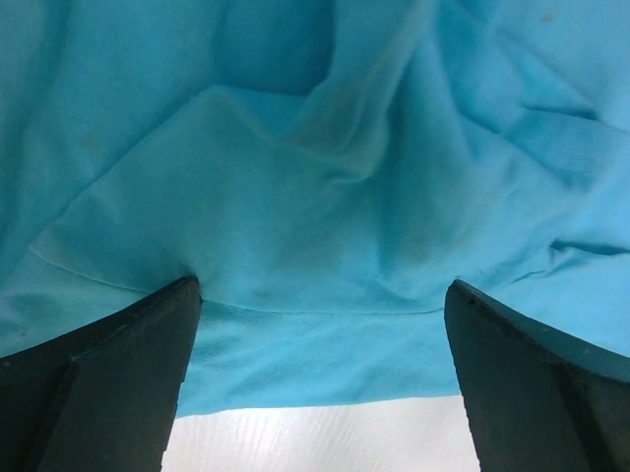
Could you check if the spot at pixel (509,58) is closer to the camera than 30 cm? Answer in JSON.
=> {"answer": true}
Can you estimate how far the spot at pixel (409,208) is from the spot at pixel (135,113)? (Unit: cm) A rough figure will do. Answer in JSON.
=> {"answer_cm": 9}
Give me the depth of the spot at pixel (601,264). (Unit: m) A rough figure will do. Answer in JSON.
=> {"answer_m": 0.20}
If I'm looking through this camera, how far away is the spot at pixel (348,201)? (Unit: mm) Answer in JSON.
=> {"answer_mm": 146}
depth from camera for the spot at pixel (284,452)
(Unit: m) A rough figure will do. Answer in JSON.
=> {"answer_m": 0.23}
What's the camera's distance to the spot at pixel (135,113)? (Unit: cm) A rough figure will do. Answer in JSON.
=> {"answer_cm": 12}
